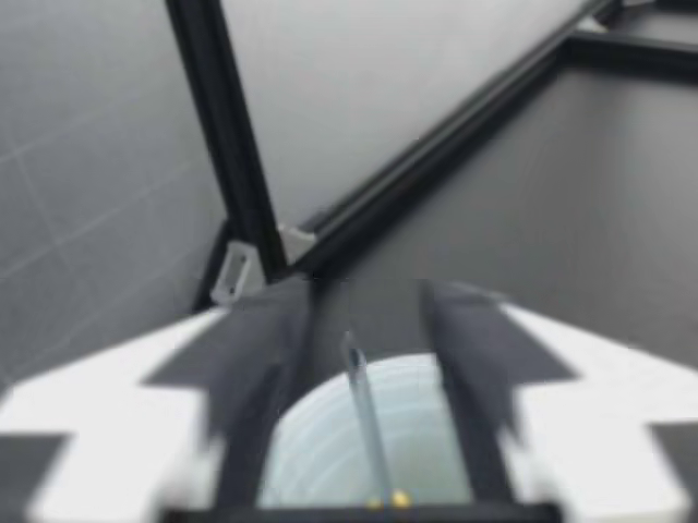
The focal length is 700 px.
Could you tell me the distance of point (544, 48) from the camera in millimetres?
636

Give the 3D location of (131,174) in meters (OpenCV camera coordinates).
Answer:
(-0.122, -0.043, 0.356)

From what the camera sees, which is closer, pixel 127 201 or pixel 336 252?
pixel 127 201

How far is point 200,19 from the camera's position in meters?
0.32

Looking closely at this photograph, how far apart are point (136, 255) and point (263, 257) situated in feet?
0.25

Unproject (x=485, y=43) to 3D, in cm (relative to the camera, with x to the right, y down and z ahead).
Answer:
(9.6, -18.0, 58.1)

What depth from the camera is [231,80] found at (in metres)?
0.35

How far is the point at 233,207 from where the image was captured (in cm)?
39.9

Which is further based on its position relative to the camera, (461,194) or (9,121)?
(461,194)

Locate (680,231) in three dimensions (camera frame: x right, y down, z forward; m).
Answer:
(0.188, -0.016, 0.423)

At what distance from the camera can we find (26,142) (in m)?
0.31

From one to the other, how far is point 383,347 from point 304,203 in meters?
0.13

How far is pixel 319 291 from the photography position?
42.9 centimetres

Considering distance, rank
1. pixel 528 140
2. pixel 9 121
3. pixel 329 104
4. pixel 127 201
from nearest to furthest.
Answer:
pixel 9 121 → pixel 127 201 → pixel 329 104 → pixel 528 140

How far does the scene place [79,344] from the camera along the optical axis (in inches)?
14.38

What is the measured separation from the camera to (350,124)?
0.48 metres

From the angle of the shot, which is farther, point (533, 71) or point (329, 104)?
point (533, 71)

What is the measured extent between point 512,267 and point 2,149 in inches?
10.88

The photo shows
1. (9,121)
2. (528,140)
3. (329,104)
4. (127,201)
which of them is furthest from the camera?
(528,140)

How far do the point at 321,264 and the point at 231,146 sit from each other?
0.11 metres

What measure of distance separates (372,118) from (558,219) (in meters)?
0.15

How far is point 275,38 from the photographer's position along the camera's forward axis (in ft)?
1.30

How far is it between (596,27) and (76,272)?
535 millimetres
